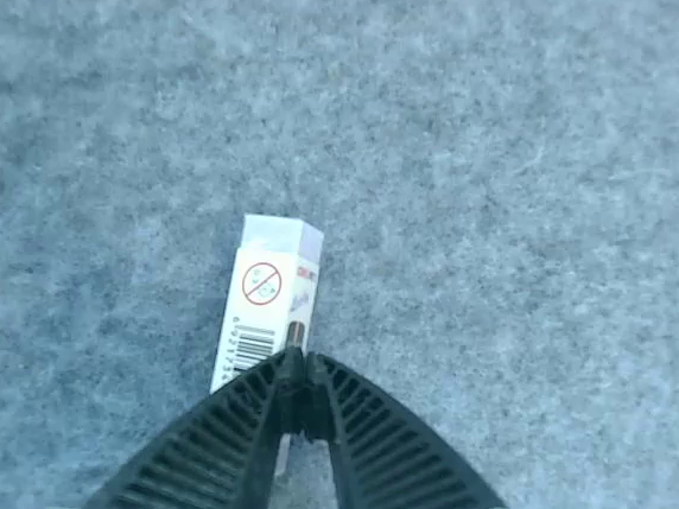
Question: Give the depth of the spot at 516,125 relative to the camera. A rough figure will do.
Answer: 0.15 meters

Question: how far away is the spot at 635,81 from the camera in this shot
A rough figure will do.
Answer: 0.15 meters

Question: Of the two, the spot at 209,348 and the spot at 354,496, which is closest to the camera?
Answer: the spot at 354,496

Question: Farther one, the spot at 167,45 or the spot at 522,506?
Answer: the spot at 167,45

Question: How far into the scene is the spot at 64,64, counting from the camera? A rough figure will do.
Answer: 0.15 meters

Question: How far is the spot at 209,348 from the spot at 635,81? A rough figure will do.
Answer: 0.14 meters

